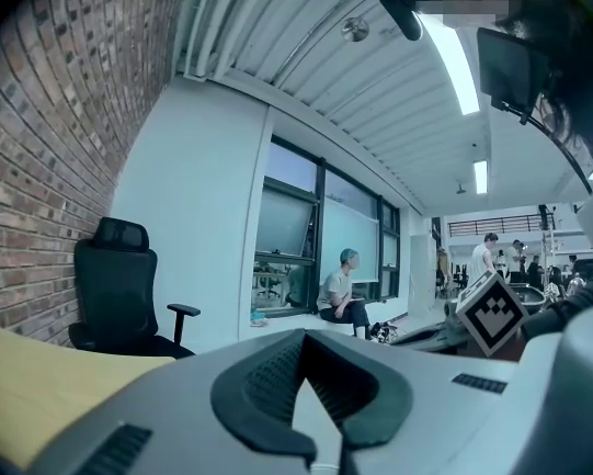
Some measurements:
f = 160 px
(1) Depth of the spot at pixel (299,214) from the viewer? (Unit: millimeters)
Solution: 2165 millimeters
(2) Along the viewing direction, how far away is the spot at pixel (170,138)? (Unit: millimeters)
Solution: 1070 millimeters
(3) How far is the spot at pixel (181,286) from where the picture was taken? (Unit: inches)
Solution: 40.9 inches
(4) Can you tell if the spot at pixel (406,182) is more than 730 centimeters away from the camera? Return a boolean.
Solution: False
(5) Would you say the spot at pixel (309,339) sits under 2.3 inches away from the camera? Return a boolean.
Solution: False
